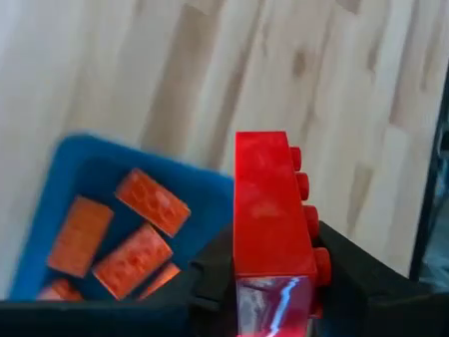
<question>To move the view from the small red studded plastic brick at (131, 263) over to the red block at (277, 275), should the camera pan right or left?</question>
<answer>Right.</answer>
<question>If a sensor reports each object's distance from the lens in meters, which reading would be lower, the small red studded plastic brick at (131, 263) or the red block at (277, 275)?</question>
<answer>The red block.</answer>
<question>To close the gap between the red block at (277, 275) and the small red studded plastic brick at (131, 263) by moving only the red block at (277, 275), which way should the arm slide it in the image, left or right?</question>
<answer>Left.</answer>
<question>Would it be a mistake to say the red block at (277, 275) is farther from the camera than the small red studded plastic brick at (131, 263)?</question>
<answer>Yes.</answer>
